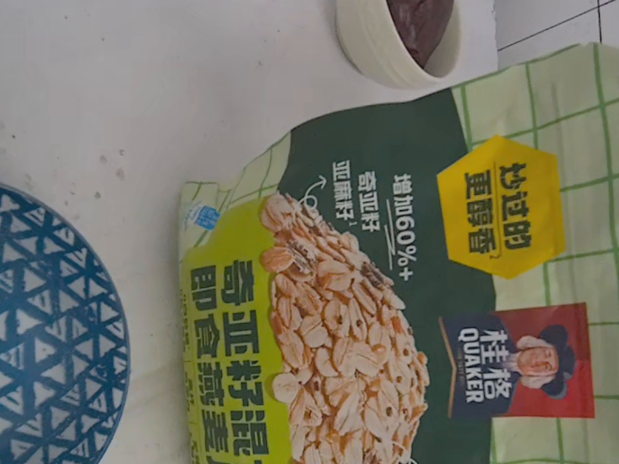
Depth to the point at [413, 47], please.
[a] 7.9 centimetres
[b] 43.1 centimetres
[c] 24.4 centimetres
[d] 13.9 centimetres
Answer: b
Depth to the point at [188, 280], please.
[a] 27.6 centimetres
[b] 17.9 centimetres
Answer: a
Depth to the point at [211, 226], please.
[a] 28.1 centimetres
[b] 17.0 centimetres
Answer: a
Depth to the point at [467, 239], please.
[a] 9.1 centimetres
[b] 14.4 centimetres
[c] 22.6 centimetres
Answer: c
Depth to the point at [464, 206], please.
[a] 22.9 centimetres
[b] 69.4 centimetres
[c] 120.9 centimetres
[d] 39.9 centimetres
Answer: a
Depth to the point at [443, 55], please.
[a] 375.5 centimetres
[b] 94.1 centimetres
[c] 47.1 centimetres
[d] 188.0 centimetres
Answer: c
